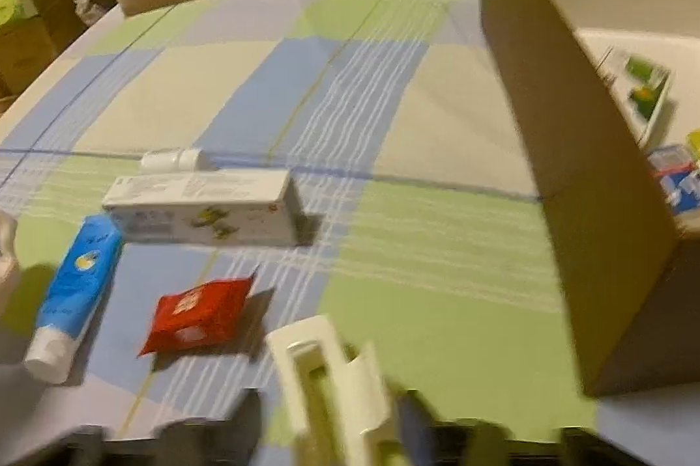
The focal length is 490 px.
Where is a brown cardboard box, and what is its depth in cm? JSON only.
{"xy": [592, 198], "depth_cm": 17.0}
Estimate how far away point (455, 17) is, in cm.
39.8
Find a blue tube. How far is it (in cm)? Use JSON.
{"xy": [76, 284], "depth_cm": 27.7}
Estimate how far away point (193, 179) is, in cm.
27.3
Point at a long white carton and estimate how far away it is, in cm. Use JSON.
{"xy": [199, 211], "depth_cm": 26.7}
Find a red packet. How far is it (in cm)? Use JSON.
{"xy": [193, 312], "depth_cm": 23.0}
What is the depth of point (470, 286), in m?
0.241
